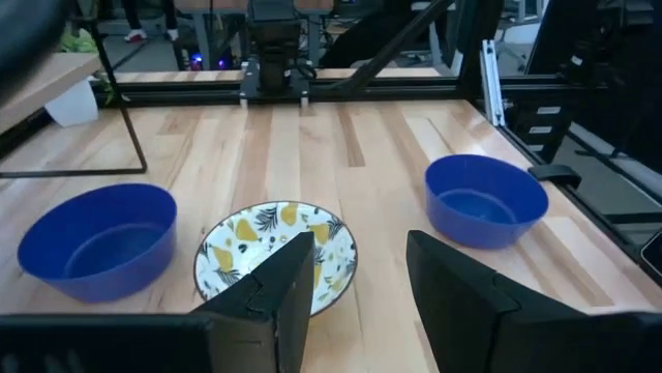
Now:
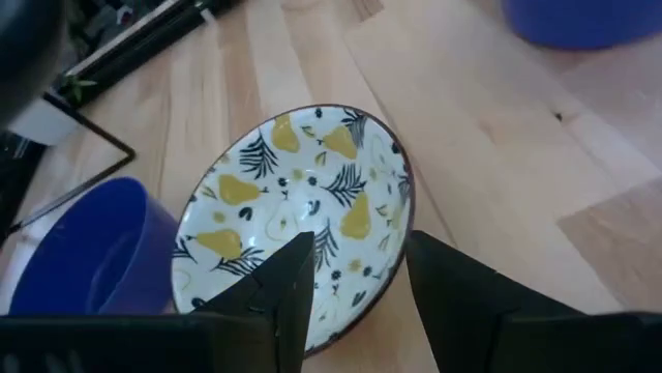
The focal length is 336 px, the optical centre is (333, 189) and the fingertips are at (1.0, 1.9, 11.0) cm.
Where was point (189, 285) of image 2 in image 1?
[203, 273]
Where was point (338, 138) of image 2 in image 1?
[320, 229]
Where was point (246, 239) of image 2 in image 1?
[235, 264]
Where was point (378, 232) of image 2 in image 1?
[321, 290]
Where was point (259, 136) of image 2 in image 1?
[274, 207]
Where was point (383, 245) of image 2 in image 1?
[322, 297]
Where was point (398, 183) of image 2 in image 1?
[347, 265]
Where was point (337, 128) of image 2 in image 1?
[322, 224]
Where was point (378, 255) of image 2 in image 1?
[316, 302]
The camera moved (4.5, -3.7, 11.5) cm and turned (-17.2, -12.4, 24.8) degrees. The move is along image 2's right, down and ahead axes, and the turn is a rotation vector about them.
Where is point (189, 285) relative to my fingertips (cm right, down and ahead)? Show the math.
In image 1: (203, 273)
Lens distortion: small
Without the rotation = (203, 273) rotated by (17.2, 12.4, -24.8) degrees = (305, 199)
Shift in x = 305 − 189 = 116 px
Pixels from centre = 305 − 333 = -28 px
Depth = (focal length × move right − pixels from centre × move ahead) ÷ shift = (336 × 4.5 − (-28) × 11.5) ÷ 116 = (1512 − (-322)) ÷ 116 = 1834 ÷ 116 = 15.8 cm
Right of the camera = (x − centre x) × depth ÷ focal length = (189 − 333) × 15.8 ÷ 336 = -6.8 cm
Down from the camera = (y − centre y) × depth ÷ focal length = (285 − 189) × 15.8 ÷ 336 = 4.5 cm
Offset = (right, down, depth) − fingertips = (-6.8, 4.5, 15.8) − (1.0, 1.9, 11.0) = (-7.8, 2.6, 4.8) cm
If I closed now, would that point be between the fingertips? no
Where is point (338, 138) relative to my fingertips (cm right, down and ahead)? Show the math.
In image 1: (320, 229)
Lens distortion: small
Without the rotation = (320, 229) rotated by (17.2, 12.4, -24.8) degrees = (388, 116)
Shift in x = 388 − 338 = 50 px
Pixels from centre = 388 − 333 = 55 px
Depth = (focal length × move right − pixels from centre × move ahead) ÷ shift = (336 × 4.5 − 55 × 11.5) ÷ 50 = (1512 − 632.5) ÷ 50 = 879.5 ÷ 50 = 17.6 cm
Right of the camera = (x − centre x) × depth ÷ focal length = (338 − 333) × 17.6 ÷ 336 = 0.3 cm
Down from the camera = (y − centre y) × depth ÷ focal length = (138 − 189) × 17.6 ÷ 336 = -2.7 cm
Offset = (right, down, depth) − fingertips = (0.3, -2.7, 17.6) − (1.0, 1.9, 11.0) = (-0.7, -4.6, 6.6) cm
If I closed now, would that point be between the fingertips? no
